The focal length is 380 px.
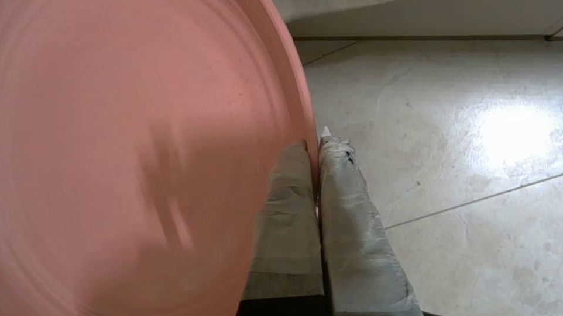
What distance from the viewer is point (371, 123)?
26.12 inches

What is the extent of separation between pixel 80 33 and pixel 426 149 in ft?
1.88

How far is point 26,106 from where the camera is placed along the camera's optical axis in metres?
0.19

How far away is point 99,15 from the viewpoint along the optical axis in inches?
6.86

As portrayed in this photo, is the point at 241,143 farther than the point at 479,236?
No

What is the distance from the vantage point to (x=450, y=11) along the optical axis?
1.623 ft

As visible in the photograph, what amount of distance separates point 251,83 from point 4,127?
131 mm

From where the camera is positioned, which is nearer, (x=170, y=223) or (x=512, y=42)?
(x=170, y=223)

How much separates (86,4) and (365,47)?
21.98 inches

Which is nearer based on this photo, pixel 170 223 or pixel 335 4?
pixel 170 223

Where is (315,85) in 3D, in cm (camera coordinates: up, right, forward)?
(13.0, 6.2, 68.5)

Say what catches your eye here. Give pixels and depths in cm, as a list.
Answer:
- shiny pale stone floor [493, 192]: 61.0 cm

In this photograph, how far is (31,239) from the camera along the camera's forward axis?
0.19m

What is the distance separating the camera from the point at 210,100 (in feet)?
0.55

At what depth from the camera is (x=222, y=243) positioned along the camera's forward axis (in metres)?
0.17

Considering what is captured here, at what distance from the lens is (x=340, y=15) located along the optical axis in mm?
543

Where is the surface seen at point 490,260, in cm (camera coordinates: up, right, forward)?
(-17.0, 34.5, 61.2)

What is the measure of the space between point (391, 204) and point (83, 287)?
1.796ft
